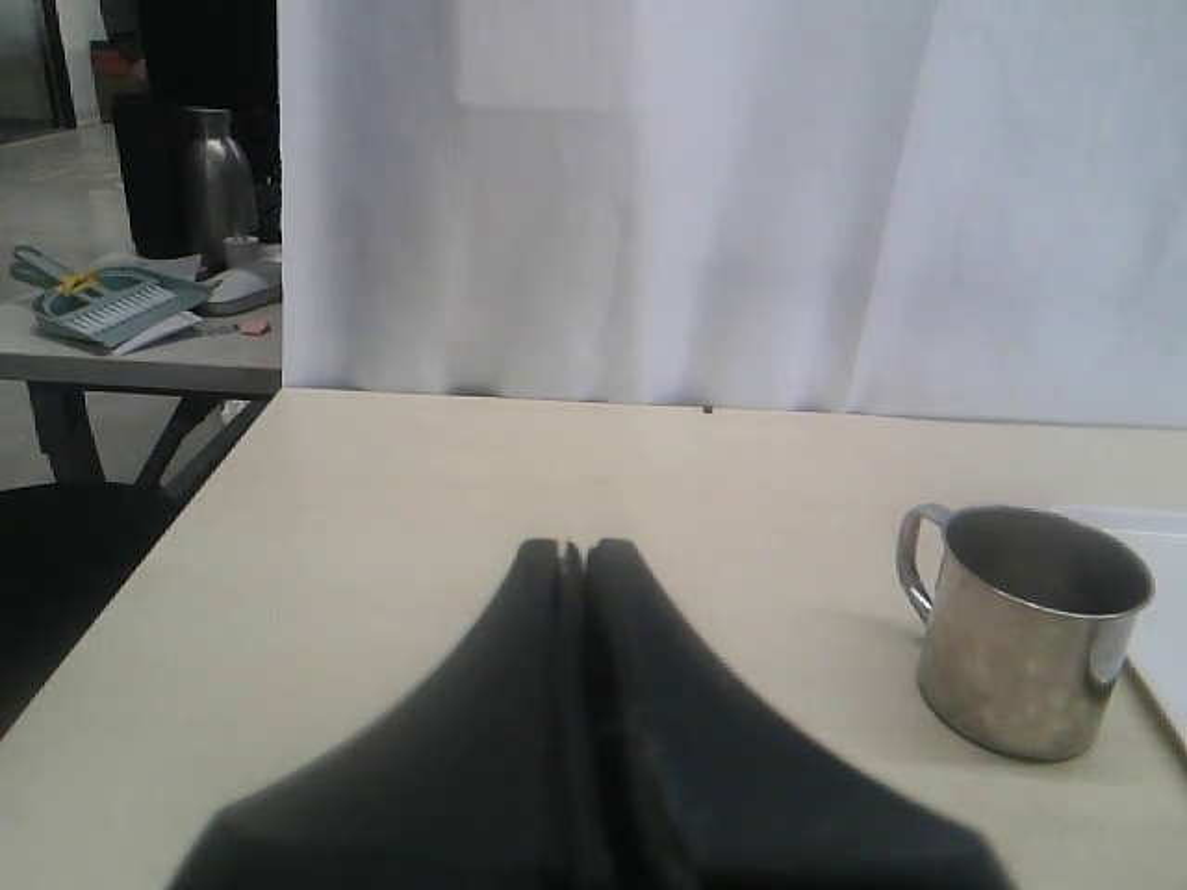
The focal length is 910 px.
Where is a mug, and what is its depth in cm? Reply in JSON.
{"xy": [1032, 610], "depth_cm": 36.2}
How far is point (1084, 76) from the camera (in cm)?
58.9
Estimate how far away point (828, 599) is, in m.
0.491
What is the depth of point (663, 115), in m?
0.609
